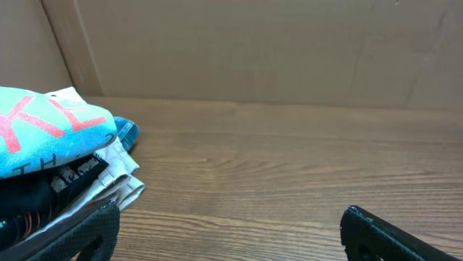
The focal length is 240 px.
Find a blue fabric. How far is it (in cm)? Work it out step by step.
Pixel: (127, 127)
Edge pixels: (120, 116), (133, 142)
Size in the image = √((133 − 120)² + (142 − 116)²) = 29 px
Real size ≈ 5.1 cm
Distance from the camera = focal length × real size / size in the image = 240 × 5.1 / 29 = 42.2 cm
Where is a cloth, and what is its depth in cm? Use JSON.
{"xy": [55, 129], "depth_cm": 19.8}
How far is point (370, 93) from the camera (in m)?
0.577
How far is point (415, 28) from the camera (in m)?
0.496
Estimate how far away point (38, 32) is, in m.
0.559
